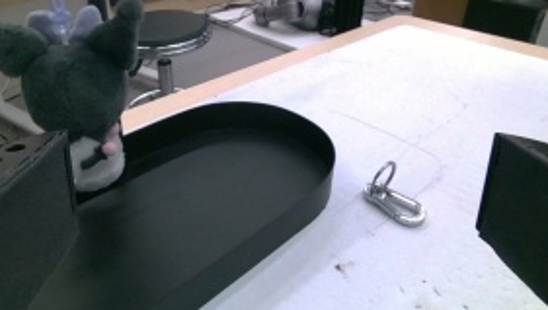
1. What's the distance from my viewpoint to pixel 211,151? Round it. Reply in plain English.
The estimated depth of pixel 211,151 from the camera is 15 inches.
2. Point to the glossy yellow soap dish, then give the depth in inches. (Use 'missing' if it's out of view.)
missing
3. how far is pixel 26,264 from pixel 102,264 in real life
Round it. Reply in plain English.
The straight-line distance between pixel 102,264 and pixel 26,264 is 9 inches.
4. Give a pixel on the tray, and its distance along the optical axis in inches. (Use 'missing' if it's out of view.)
211,192, 13 inches
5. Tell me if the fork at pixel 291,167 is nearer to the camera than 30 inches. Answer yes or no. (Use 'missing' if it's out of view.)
missing
